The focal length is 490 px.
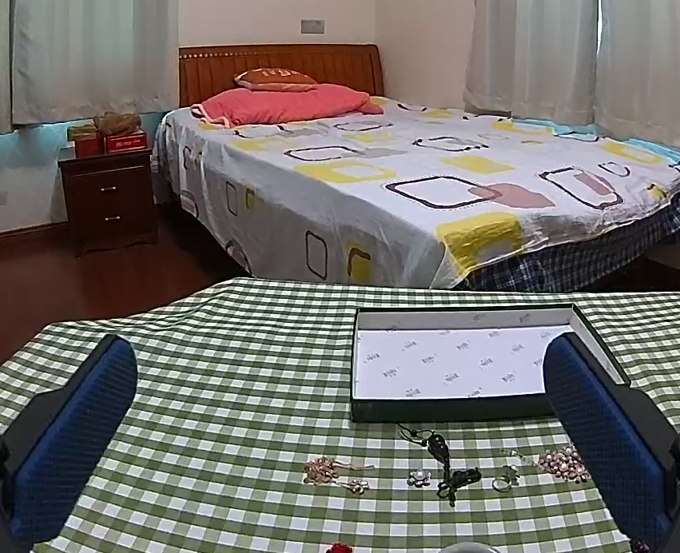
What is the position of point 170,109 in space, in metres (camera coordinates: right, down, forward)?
(-0.912, -0.868, 2.415)

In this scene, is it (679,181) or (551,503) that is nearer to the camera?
(551,503)

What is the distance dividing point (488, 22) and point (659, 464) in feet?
8.388

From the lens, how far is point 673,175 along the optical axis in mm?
1471

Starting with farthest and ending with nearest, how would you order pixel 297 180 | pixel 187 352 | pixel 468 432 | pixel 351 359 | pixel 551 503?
1. pixel 297 180
2. pixel 187 352
3. pixel 351 359
4. pixel 468 432
5. pixel 551 503

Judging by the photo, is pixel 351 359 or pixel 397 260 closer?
pixel 351 359

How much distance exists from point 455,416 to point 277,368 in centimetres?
23.8

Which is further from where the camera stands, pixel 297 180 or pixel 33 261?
pixel 33 261

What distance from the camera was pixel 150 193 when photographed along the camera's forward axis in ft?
7.485

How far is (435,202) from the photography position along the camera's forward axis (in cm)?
105.3

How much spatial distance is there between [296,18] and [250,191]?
180.5 centimetres

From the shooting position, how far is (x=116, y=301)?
5.979 ft

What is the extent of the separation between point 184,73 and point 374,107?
1073mm

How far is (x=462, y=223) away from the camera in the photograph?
3.049 ft

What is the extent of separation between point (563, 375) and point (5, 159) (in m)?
2.767

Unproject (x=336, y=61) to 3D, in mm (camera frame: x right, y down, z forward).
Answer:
(-21, -1369, 2952)

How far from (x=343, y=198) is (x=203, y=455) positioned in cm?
74.2

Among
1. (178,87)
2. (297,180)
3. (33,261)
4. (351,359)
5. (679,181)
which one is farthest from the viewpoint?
(178,87)

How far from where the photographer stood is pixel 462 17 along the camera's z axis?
8.043 feet

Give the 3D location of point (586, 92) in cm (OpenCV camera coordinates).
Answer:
(111.0, -78.6, 188.8)

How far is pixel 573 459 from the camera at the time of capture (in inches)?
17.80

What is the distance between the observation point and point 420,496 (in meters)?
0.436

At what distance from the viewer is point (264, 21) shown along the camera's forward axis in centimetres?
265.3
